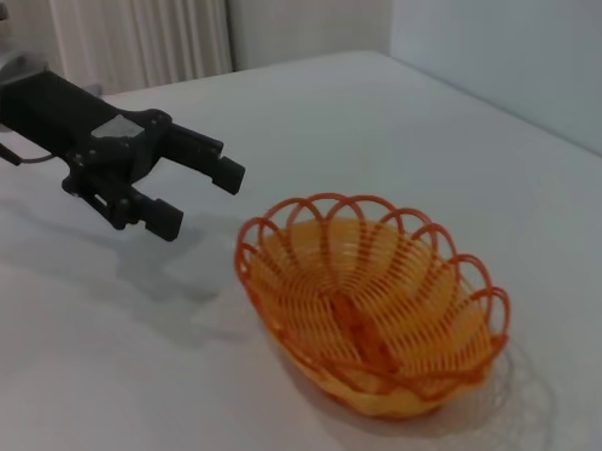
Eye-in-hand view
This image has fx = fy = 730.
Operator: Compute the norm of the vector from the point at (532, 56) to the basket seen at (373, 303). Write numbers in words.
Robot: thirty-three centimetres
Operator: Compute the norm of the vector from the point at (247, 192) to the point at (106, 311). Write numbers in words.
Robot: seventeen centimetres
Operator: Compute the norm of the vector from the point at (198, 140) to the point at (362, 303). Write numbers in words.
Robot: fourteen centimetres
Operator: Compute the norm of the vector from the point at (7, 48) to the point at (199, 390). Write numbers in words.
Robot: twenty-three centimetres
